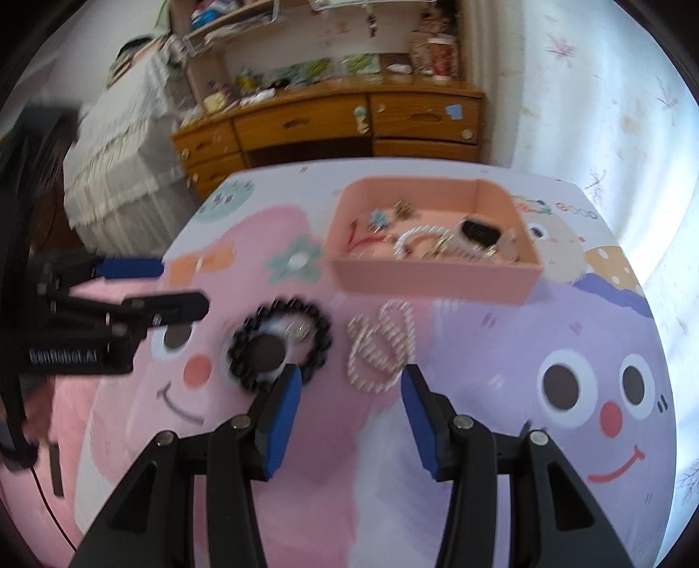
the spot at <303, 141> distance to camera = 31 in
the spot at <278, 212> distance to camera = 13 in
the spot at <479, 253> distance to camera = 8 in
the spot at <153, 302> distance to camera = 4 in
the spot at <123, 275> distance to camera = 6 in
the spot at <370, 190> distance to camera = 11 in
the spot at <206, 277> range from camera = 11 in
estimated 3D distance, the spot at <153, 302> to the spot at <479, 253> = 9 in
